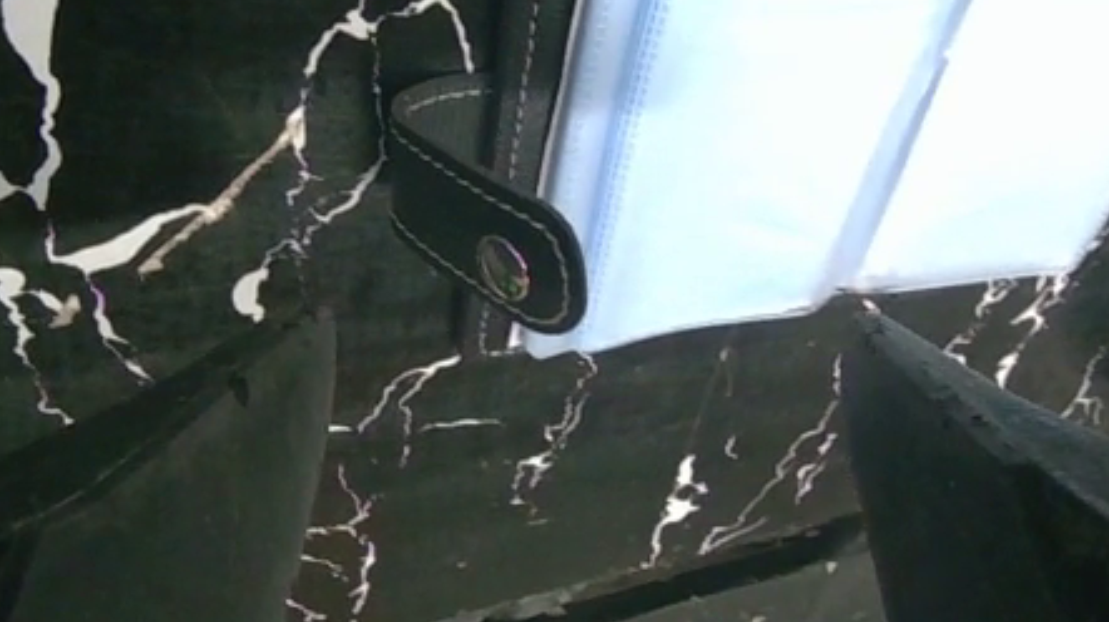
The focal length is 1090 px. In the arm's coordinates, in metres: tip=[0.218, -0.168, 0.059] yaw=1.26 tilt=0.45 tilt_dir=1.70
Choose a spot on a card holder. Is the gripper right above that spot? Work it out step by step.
Card holder: pixel (746, 252)
Where the gripper would land: (492, 185)
Error right in the image ≈ 0.048 m
Error up in the image ≈ -0.030 m
Image right, in the arm's axes = (cos(yaw), sin(yaw)) = (cos(1.26), sin(1.26)) = (0.306, 0.952)
Image up, in the arm's axes = (-sin(yaw), cos(yaw)) = (-0.952, 0.306)
Move = error right * image right + error up * image up = 0.048 * (0.306, 0.952) + (-0.030) * (-0.952, 0.306) = (0.043, 0.037) m
Goal = tip + move = (0.218, -0.168) + (0.043, 0.037) = (0.261, -0.131) m
Length of the move = sqrt(0.043^2 + 0.037^2) = 0.057 m
Lined up (within 0.02 m)? 0.057 >= 0.02, so no
